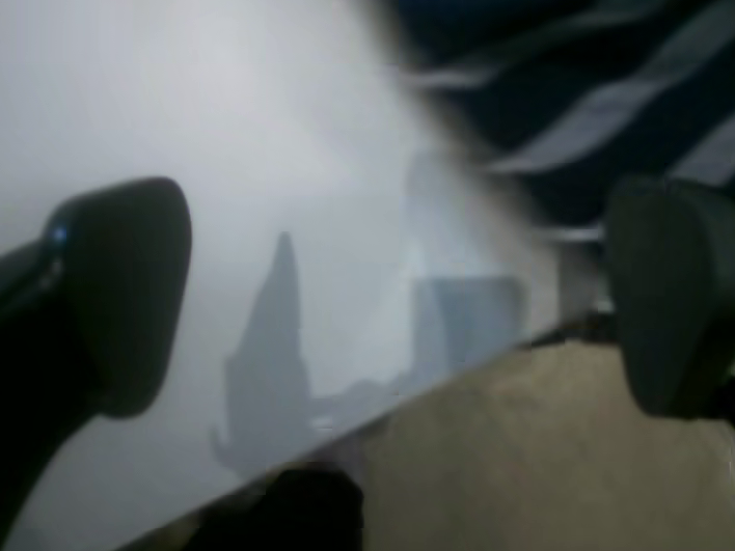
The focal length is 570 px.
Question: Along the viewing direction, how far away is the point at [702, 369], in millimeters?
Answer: 69 millimeters

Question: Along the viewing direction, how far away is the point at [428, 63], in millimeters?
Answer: 178 millimeters

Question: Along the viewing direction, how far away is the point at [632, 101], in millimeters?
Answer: 168 millimeters

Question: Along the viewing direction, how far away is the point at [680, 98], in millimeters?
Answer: 164 millimeters

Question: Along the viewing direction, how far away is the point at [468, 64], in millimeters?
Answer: 175 millimeters

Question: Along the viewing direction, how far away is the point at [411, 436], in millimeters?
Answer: 1079 millimeters

